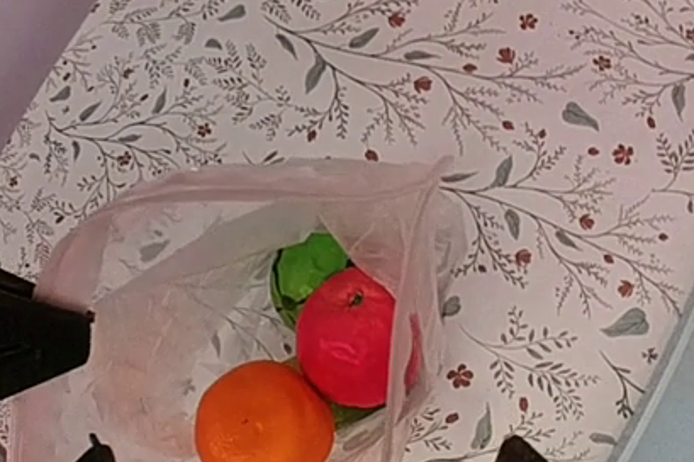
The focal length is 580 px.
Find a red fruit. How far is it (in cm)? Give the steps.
Pixel: (347, 320)
Edge pixels: (338, 403), (350, 268)
Apparent size = sqrt((350 - 338)^2 + (403 - 268)^2) = 136 px
Actual size: about 7.5 cm
Depth = focal length * actual size / apparent size = 580 * 7.5 / 136 = 32.0 cm
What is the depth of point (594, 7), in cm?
43.4
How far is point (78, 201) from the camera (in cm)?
55.3
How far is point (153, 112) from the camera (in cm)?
56.2
